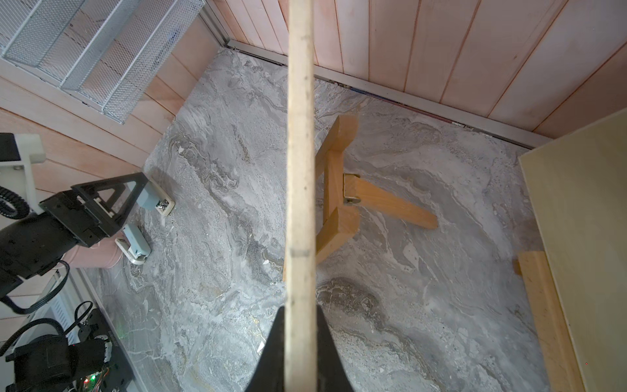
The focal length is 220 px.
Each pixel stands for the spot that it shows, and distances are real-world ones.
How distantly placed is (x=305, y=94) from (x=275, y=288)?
1.271ft

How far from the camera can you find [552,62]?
26.5 centimetres

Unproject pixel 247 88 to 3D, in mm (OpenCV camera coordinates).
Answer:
(-142, -259, 577)

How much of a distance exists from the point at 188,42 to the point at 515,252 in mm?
814

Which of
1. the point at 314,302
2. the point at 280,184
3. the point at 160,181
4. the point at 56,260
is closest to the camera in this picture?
the point at 314,302

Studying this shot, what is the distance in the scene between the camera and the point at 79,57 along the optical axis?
1.374 feet

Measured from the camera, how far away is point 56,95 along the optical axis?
1.563 feet

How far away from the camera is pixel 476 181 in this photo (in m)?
0.339

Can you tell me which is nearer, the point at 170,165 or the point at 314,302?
the point at 314,302

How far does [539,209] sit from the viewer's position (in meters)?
0.260

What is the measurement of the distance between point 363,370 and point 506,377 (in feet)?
0.573

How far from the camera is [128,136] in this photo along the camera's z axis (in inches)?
23.96

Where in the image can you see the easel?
(339, 190)

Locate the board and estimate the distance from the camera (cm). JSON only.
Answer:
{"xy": [298, 170], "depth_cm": 6.6}

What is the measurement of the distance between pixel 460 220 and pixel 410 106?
21.4 cm

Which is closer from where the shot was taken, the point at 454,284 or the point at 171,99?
the point at 454,284

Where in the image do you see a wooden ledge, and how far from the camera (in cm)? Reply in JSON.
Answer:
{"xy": [546, 312], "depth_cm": 24.1}

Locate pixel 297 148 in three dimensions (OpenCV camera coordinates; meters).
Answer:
(-0.001, -0.013, 0.067)

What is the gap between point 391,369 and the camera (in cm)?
31.5

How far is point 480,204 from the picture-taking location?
330 mm
